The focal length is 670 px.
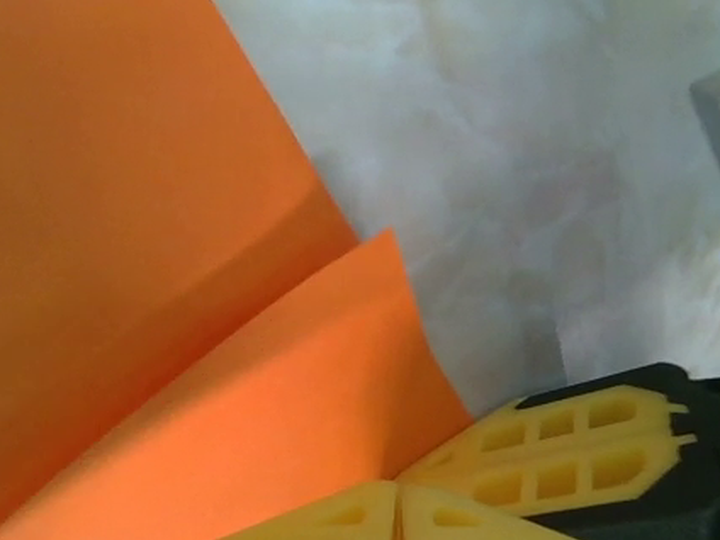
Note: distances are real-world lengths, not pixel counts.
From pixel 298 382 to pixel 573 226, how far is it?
0.08 meters

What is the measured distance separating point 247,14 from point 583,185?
0.315ft

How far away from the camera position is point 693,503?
0.321 ft

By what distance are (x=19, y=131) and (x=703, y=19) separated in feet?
0.59

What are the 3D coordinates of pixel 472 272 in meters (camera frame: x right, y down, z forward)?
(0.026, 0.001, 0.155)

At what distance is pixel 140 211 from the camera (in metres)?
0.12

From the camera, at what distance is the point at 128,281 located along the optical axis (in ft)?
0.38

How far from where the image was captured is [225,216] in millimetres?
122

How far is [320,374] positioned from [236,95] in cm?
5.6

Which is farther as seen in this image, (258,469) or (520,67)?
(520,67)

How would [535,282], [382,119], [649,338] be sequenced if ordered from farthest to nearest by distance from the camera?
[649,338] → [535,282] → [382,119]

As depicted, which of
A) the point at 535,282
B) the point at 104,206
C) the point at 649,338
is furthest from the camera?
the point at 649,338

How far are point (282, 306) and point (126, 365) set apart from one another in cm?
3.0

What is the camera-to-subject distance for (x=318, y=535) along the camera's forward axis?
0.245 feet

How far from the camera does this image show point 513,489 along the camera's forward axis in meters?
0.13

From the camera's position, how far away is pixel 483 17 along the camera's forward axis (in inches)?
5.77

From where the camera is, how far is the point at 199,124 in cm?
11.8

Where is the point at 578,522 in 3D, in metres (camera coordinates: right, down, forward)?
(0.035, 0.040, 0.104)

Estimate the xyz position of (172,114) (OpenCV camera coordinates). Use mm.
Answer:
(-32, -26, 115)

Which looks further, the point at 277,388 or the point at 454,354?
the point at 454,354

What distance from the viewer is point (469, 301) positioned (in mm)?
155

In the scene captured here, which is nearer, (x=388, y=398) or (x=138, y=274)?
(x=138, y=274)

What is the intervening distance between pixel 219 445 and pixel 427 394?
0.05 m
